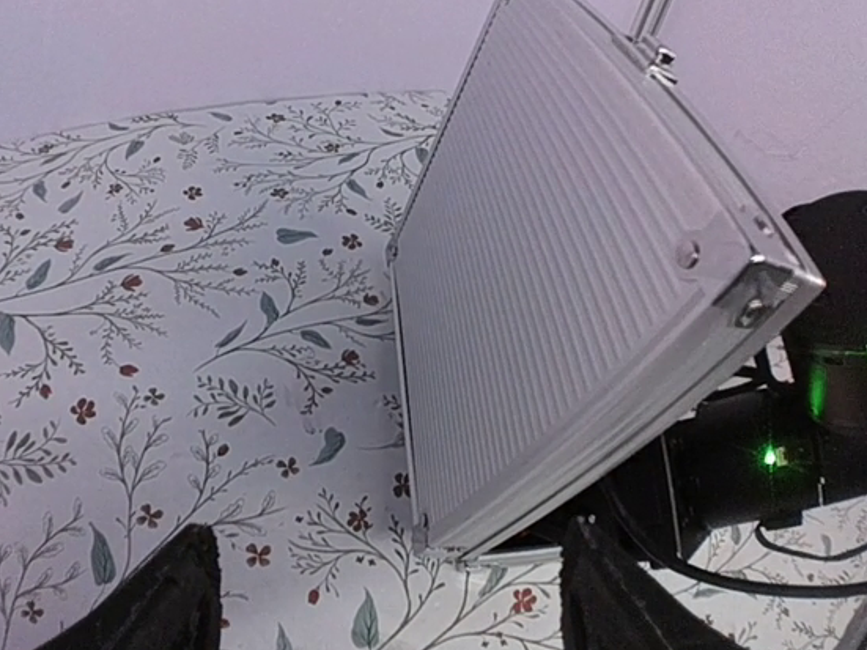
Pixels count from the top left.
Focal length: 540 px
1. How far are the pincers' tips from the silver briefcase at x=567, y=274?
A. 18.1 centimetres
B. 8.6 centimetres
B
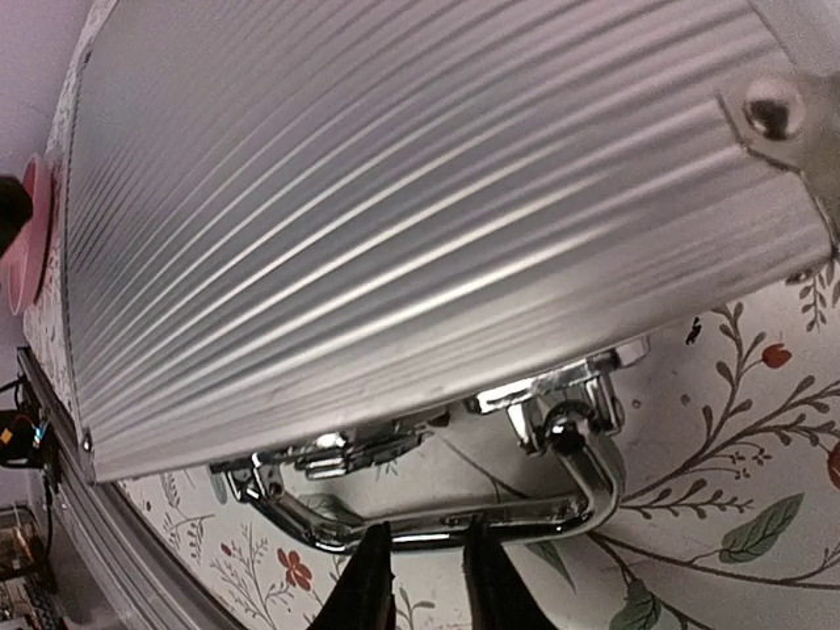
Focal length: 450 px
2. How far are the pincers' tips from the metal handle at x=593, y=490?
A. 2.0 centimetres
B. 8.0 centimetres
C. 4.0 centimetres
C
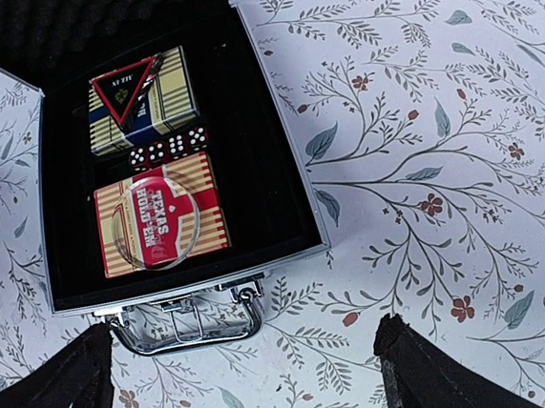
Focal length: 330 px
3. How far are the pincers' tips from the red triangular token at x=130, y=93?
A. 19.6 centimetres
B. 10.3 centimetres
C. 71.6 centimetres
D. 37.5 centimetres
A
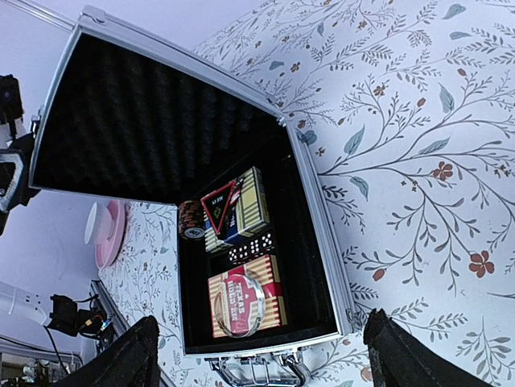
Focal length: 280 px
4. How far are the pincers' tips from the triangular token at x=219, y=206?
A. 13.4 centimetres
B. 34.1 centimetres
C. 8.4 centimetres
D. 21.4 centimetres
D
